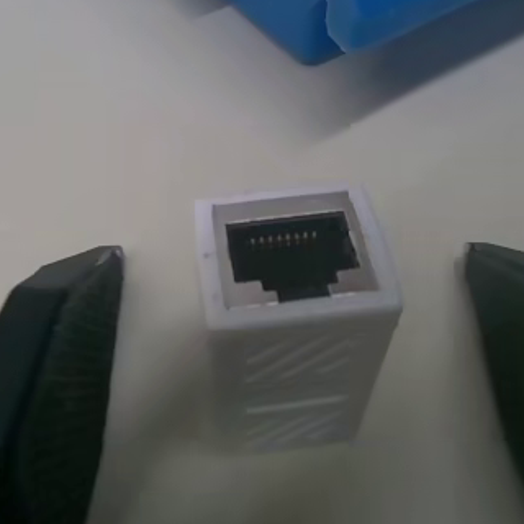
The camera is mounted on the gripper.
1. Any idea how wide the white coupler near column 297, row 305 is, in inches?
~0.9 in
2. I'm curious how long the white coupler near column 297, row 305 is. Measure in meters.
~0.035 m
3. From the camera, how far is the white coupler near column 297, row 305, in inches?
~3.0 in
